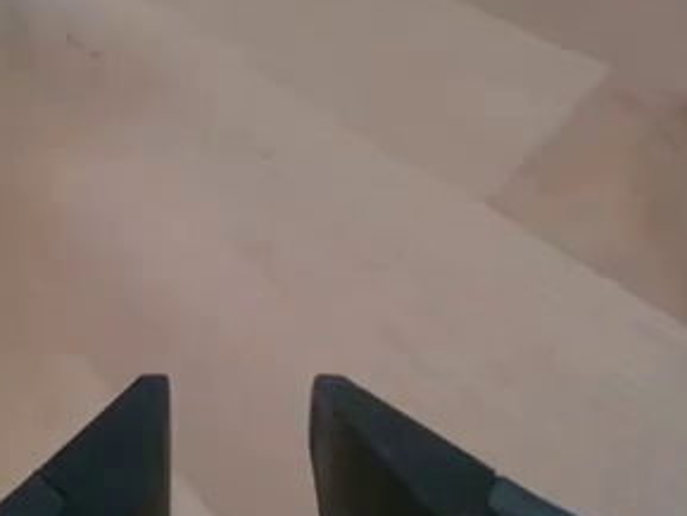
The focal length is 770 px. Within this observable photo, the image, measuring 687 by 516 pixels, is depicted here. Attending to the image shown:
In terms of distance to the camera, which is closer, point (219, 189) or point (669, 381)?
point (669, 381)

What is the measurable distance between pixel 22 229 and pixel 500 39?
0.454ft

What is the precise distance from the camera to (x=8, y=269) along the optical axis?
20.3cm

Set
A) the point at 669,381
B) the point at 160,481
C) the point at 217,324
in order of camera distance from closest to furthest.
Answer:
the point at 160,481
the point at 669,381
the point at 217,324

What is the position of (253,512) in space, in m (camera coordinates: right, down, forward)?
(-0.019, 0.052, 0.157)

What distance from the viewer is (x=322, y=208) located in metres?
0.195

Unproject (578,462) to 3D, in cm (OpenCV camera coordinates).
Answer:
(4.2, 3.8, 15.4)

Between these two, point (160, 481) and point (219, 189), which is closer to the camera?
point (160, 481)

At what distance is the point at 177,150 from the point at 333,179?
0.155ft

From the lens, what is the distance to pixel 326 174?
20.1cm

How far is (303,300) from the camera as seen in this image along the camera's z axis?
0.182 meters

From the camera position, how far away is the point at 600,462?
0.153 meters

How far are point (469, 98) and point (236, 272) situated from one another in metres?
0.073

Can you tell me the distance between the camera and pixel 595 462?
153 millimetres

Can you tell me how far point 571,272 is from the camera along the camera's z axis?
17.5cm

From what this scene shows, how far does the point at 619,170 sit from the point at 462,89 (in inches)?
1.70

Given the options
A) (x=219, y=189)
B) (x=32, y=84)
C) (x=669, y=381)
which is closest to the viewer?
(x=669, y=381)

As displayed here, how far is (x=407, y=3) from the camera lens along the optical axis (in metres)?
0.226

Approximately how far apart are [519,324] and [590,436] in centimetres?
2.6

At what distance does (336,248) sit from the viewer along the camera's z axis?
0.188 m

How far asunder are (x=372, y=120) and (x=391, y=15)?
3.7 centimetres

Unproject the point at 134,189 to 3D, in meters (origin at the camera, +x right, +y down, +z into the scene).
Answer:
(-0.058, -0.019, 0.210)
